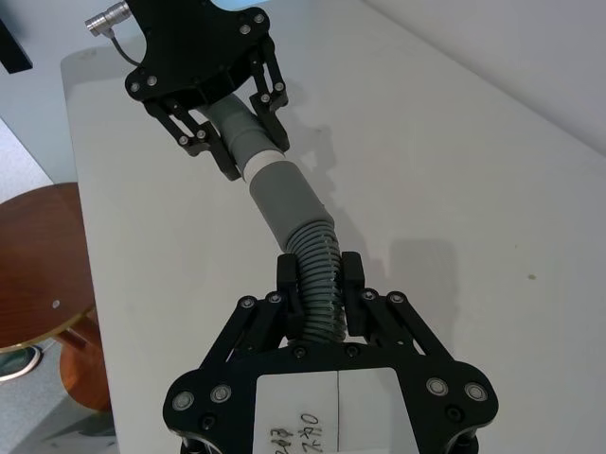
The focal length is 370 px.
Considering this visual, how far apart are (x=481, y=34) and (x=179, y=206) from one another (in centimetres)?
36.9

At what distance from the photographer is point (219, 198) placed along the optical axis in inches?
14.65

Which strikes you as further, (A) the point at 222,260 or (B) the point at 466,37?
(B) the point at 466,37

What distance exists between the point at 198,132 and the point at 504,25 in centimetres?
34.1

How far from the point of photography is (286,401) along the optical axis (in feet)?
0.345

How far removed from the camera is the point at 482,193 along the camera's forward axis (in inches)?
12.66

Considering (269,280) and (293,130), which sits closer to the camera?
(269,280)

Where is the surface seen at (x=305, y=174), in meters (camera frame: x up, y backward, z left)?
(0.052, -0.370, 0.000)

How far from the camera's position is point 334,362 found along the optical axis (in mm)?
117

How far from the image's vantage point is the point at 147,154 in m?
0.432

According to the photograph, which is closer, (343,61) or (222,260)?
(222,260)

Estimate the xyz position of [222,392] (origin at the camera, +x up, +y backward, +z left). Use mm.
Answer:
(-49, -109, 24)

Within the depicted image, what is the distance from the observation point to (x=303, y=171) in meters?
0.373

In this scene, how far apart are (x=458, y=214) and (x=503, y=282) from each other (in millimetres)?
67

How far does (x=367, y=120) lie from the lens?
0.399 meters

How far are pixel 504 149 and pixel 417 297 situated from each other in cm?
17.4

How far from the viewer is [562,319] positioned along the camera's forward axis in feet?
0.831

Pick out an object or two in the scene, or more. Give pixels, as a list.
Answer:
- brown round stool (39,273)
